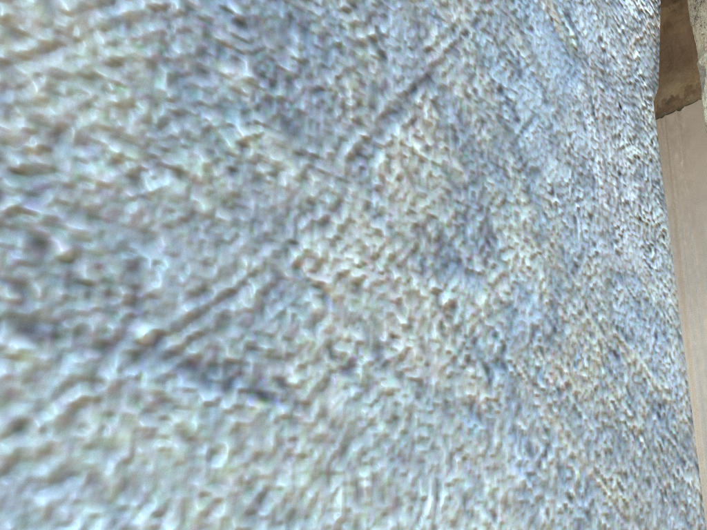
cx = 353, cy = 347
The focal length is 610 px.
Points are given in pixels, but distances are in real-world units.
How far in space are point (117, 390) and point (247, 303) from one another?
0.22 ft

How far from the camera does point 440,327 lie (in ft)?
1.12

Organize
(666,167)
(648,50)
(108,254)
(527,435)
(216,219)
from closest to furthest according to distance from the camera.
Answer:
(108,254)
(216,219)
(527,435)
(648,50)
(666,167)

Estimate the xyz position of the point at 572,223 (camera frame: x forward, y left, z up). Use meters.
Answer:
(0.46, -0.16, 0.09)

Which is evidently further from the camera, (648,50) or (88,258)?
(648,50)

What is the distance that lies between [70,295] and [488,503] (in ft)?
0.79

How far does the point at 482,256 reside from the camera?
1.24ft

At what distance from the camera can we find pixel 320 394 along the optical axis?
28cm

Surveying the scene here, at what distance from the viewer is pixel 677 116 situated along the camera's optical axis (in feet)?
39.2

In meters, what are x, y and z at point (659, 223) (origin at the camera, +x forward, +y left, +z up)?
(0.56, -0.28, 0.11)

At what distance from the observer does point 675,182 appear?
38.8 feet

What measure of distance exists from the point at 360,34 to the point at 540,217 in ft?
0.58

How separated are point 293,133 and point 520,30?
10.3 inches

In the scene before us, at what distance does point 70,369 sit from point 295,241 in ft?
0.39

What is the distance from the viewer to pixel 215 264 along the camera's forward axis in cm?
26

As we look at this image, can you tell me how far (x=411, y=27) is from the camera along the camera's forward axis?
37cm

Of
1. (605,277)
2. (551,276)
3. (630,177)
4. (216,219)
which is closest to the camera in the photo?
(216,219)

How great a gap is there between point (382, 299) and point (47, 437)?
17 centimetres

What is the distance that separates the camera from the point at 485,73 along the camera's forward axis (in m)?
0.41

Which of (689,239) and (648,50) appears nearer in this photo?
(648,50)

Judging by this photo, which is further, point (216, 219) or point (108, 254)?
point (216, 219)

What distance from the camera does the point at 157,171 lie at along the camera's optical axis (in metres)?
0.25

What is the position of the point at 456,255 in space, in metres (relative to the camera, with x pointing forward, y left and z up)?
(0.36, -0.06, 0.05)
